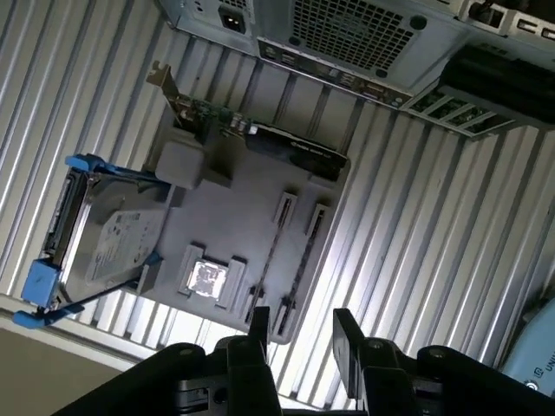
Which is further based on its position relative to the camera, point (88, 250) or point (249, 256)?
point (249, 256)

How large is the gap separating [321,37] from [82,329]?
389mm

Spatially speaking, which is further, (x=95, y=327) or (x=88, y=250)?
(x=95, y=327)

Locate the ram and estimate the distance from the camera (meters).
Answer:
[270, 256], 0.367 meters

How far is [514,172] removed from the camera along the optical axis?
0.371m

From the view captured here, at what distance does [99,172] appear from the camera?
230 mm

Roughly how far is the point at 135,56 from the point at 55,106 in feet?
0.347

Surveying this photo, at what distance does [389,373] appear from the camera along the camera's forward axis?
9.0 centimetres

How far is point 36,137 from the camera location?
0.378m

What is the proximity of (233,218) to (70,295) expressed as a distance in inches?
6.71

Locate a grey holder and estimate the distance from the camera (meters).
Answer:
[238,216], 0.368 meters

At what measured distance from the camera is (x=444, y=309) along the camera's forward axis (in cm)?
37.6

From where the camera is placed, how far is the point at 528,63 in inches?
8.48

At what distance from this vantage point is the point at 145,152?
37.7cm

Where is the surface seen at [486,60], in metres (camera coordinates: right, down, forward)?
(0.136, -0.099, 0.221)

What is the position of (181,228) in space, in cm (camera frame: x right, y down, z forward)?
(-10.4, 1.8, 36.9)

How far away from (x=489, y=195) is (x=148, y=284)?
0.377 m

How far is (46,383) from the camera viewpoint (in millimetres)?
384

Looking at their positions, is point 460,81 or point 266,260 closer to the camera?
point 460,81
